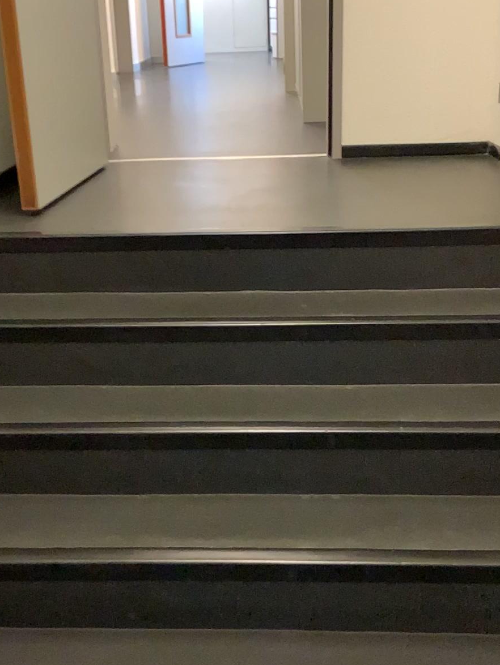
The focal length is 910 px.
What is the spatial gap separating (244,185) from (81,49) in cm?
70

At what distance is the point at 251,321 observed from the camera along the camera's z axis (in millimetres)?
2264

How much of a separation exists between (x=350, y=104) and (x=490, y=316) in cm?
151

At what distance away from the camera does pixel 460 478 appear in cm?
206

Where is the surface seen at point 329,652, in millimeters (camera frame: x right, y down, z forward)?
(160, 650, 1846)

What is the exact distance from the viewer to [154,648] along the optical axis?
186 cm

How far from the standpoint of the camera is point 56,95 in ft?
9.57

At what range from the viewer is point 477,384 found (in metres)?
2.22

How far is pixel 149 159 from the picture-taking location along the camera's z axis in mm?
3504

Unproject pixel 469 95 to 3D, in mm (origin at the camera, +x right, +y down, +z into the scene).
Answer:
(842, -910, 3488)

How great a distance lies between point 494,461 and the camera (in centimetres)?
206

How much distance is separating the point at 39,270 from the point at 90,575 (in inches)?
36.7

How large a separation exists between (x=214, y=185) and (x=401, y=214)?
725 millimetres

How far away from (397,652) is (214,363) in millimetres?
835

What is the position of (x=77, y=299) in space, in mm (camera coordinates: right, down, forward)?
(-453, -86, 2380)

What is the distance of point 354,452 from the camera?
2.08 metres

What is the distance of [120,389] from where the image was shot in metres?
2.24

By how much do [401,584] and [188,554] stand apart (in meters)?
0.45
